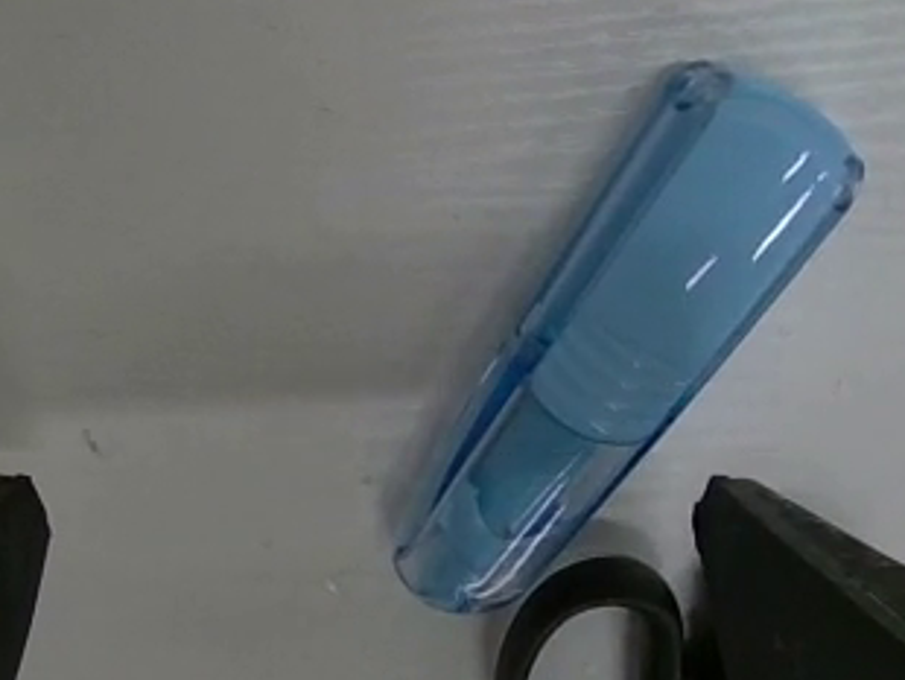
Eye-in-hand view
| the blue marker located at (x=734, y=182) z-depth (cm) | 13.6 |
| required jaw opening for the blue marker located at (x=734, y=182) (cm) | 2.4 |
